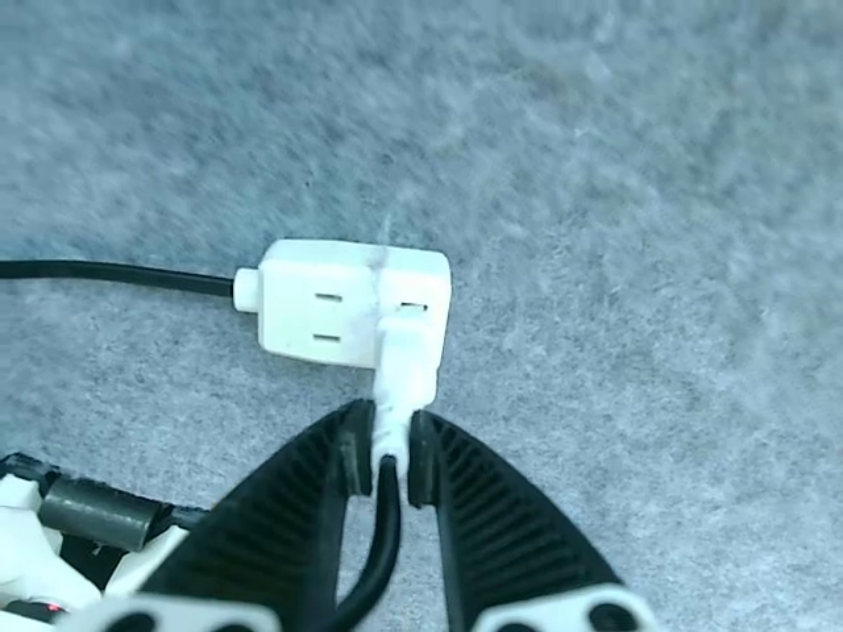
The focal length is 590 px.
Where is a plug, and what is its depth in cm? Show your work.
Location: (320, 296)
Edge pixels: (233, 292), (446, 314)
Size in the image = sqrt((446 - 233)**2 + (314 - 292)**2) = 214 px
Real size ~ 5.8 cm
Depth = focal length * real size / size in the image = 590 * 5.8 / 214 = 16.0 cm
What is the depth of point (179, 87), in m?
0.142
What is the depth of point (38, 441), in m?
0.192
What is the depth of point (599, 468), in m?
0.194
